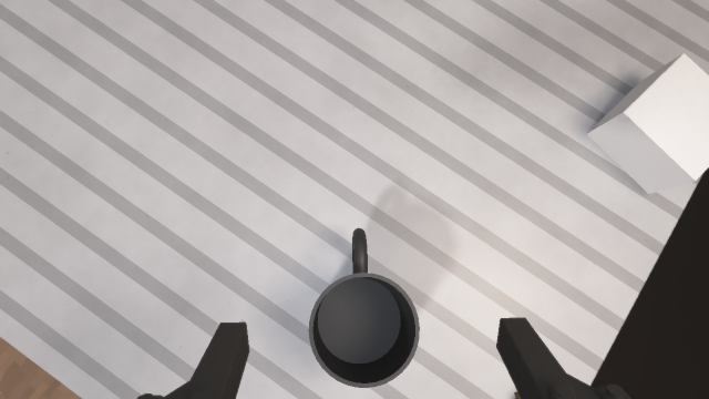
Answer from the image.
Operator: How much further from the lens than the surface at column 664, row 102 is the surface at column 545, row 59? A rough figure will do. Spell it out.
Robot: Seven centimetres
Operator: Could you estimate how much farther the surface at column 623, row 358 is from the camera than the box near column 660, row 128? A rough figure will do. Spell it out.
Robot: Forty-seven centimetres
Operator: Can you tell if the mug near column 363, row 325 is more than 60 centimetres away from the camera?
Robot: No
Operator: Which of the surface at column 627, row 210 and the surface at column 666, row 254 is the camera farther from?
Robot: The surface at column 666, row 254
